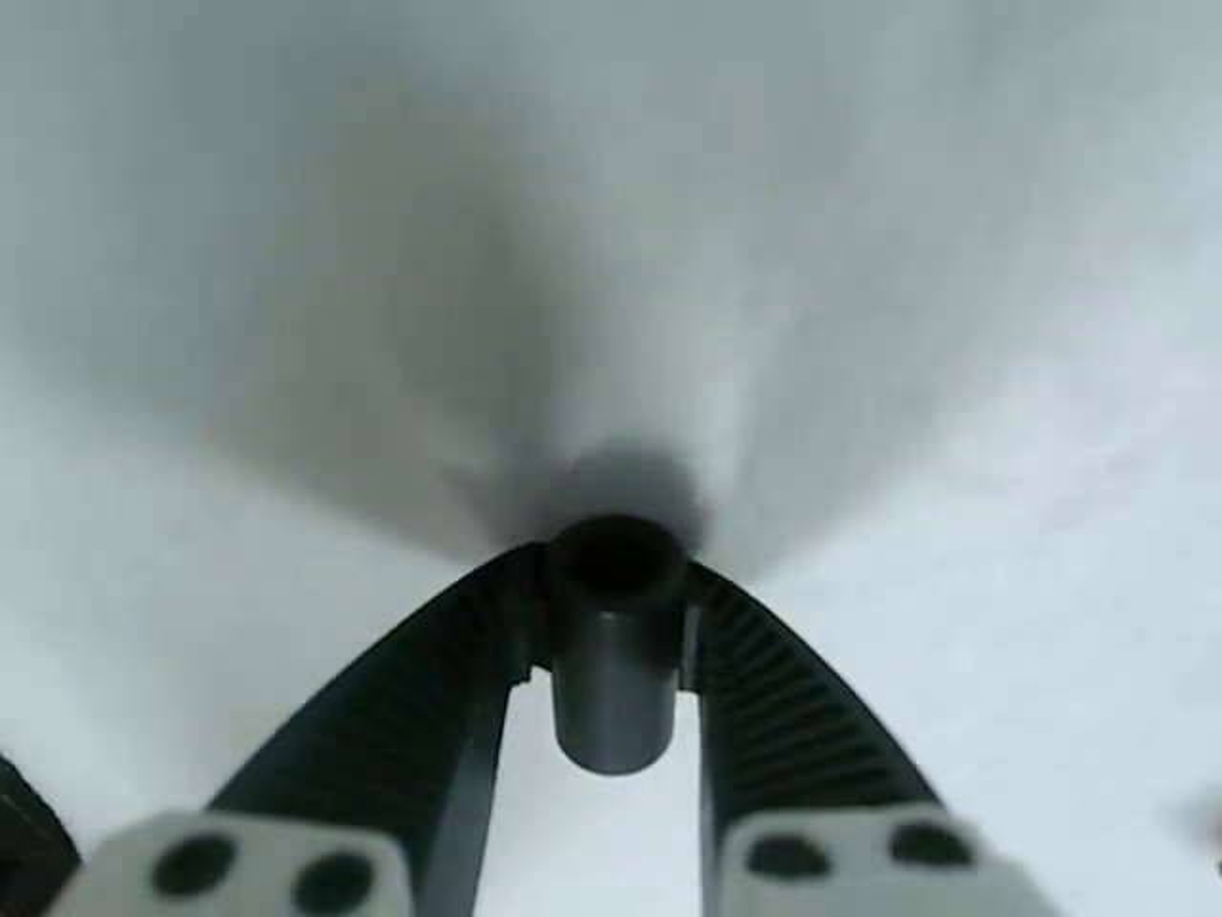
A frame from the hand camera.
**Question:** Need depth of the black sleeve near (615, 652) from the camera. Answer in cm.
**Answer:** 11.9 cm

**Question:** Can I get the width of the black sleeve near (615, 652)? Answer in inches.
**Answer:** 0.7 in

